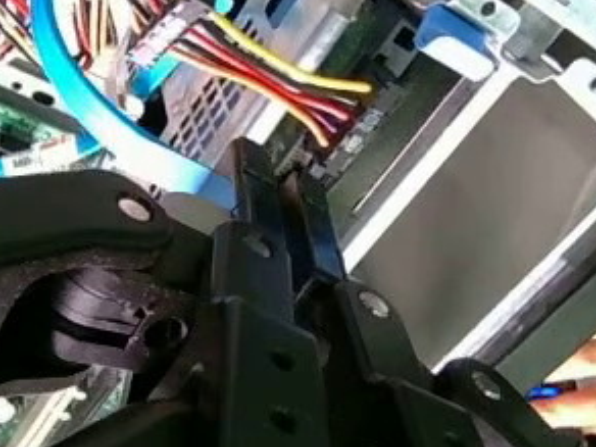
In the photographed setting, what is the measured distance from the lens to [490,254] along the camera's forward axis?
25.9 centimetres

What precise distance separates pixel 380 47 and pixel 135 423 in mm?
121

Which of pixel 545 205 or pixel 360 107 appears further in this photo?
pixel 545 205

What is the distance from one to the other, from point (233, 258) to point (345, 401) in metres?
0.026

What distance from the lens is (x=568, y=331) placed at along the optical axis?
0.733 ft

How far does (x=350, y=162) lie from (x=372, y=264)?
12.4 cm

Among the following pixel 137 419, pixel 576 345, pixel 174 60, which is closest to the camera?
pixel 137 419

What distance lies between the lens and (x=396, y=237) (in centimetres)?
30.6

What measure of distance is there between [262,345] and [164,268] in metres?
0.026

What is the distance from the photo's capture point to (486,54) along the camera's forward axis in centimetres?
17.9

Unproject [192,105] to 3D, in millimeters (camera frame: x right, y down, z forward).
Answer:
(-31, -34, 235)

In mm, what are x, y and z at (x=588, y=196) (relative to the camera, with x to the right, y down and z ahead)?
(76, -7, 220)

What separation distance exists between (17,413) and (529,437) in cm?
35.9

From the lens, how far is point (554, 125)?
0.254 metres

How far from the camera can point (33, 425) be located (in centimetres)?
41.1

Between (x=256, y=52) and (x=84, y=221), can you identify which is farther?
(x=256, y=52)

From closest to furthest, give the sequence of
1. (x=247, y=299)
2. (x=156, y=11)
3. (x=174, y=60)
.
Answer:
(x=247, y=299), (x=156, y=11), (x=174, y=60)

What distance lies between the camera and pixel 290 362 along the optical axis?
9.5cm

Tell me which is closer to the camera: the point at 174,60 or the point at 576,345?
the point at 576,345

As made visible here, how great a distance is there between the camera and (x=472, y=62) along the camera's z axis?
178 millimetres

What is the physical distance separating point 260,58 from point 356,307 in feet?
0.216

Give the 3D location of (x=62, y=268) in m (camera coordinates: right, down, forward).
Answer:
(-0.029, 0.006, 0.098)

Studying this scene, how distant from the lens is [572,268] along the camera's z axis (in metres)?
0.216
